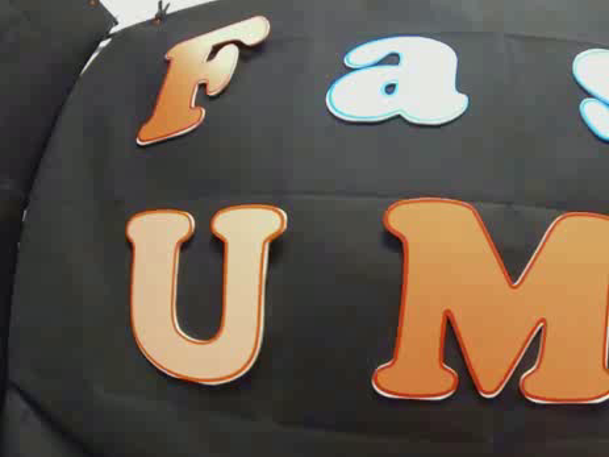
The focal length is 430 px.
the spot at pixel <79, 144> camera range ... 88.2 cm
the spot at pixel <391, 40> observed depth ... 77.3 cm
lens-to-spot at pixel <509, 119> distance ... 64.7 cm
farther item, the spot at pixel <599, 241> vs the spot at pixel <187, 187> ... the spot at pixel <187, 187>
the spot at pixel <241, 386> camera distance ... 65.5 cm
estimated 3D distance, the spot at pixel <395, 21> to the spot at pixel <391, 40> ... 6.7 cm
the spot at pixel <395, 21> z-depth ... 78.7 cm
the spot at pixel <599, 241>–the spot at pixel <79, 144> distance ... 107.4 cm
